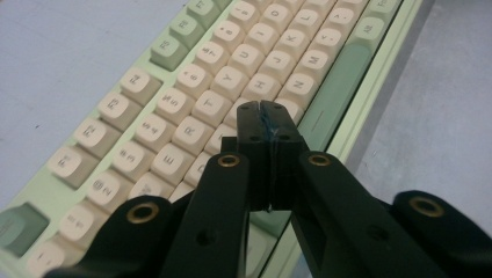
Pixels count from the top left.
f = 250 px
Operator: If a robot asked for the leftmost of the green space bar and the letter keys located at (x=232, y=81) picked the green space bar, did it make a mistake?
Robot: Yes
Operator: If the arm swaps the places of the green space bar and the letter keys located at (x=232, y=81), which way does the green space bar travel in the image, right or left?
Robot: Left
